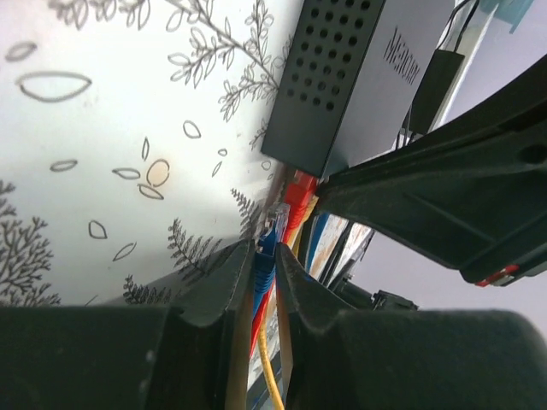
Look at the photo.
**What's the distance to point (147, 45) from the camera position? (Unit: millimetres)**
64 mm

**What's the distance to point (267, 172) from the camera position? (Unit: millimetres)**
138 mm

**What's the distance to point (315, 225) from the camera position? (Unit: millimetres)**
186 mm

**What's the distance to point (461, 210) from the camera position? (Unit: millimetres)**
146 mm

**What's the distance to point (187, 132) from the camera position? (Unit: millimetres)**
85 mm

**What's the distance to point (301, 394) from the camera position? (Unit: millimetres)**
65 mm

